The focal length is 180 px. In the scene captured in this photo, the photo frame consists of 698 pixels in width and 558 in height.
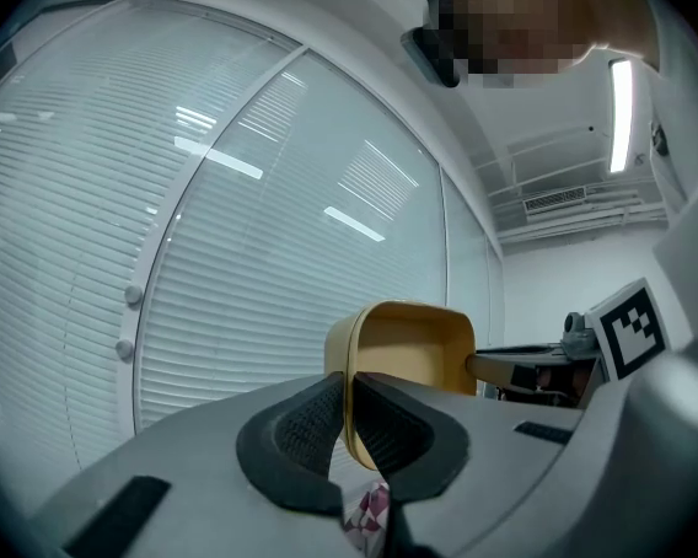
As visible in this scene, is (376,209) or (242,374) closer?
(242,374)

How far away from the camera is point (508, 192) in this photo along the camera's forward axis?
6.896 ft

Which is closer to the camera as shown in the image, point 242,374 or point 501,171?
point 242,374

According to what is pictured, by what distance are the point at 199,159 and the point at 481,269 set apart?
1.897m

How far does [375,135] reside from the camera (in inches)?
27.88

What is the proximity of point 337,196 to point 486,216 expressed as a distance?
227.5cm

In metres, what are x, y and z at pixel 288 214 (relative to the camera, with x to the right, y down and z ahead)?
(-0.147, -0.158, 0.424)

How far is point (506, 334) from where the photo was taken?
214.2 centimetres

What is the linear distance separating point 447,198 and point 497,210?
2.181m

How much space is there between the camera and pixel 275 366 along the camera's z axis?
0.366m

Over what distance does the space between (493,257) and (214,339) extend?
8.667 feet

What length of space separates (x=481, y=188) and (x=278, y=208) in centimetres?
279.2

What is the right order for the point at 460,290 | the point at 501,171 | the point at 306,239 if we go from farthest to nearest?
the point at 501,171
the point at 460,290
the point at 306,239

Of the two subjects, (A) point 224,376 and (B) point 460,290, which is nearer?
(A) point 224,376

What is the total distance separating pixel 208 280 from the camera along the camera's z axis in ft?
0.987

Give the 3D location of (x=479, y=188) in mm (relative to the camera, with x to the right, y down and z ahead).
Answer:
(1732, -1200, 2016)

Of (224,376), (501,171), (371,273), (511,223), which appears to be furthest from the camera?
(511,223)

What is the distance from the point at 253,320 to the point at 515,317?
10.496 ft

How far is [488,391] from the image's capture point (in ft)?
4.779

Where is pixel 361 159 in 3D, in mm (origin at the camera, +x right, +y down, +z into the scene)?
(49, -452, 625)

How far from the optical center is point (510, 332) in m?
2.115

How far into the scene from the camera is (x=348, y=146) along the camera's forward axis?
58.7 cm

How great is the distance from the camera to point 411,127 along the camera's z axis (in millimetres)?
926
